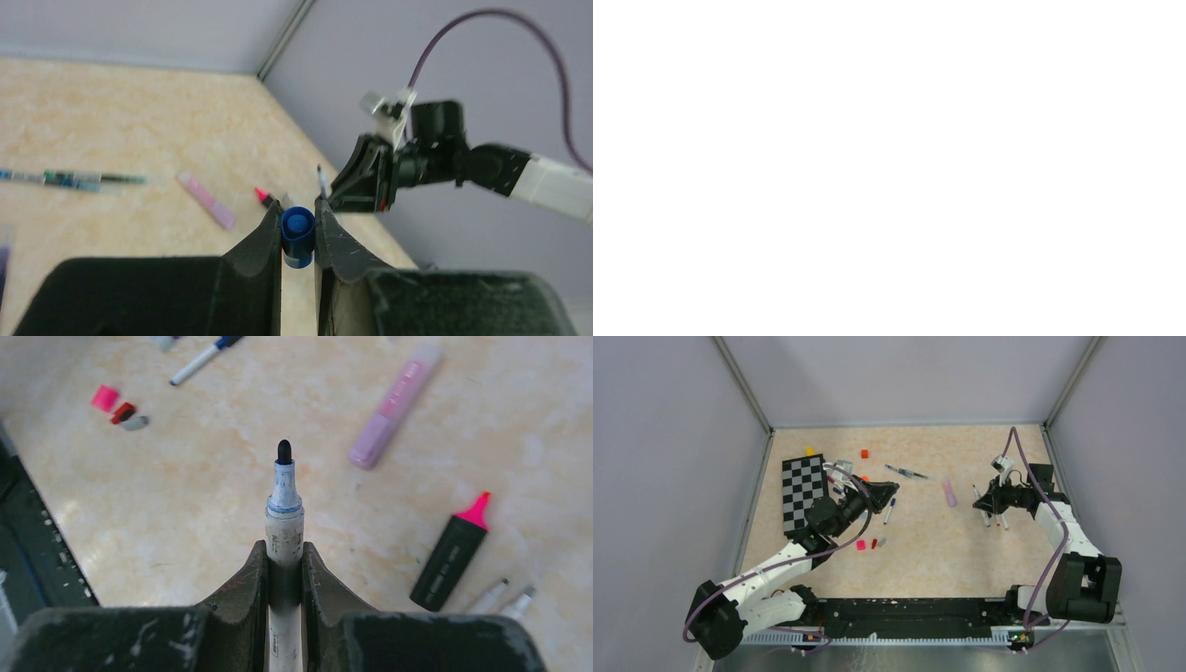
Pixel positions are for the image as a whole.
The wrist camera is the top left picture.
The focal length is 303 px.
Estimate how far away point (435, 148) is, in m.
0.415
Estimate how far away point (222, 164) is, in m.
0.565
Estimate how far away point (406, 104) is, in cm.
38.8
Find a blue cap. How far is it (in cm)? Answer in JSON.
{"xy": [297, 234], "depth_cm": 12.3}
